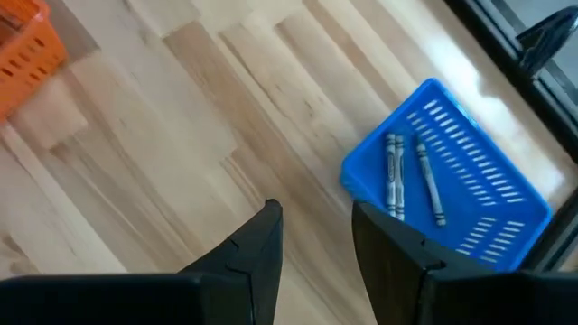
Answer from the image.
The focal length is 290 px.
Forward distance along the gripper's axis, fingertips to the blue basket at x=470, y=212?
15.3 centimetres
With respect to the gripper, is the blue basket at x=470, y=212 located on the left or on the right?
right
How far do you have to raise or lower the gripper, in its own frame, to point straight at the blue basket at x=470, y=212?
down 8.9 centimetres
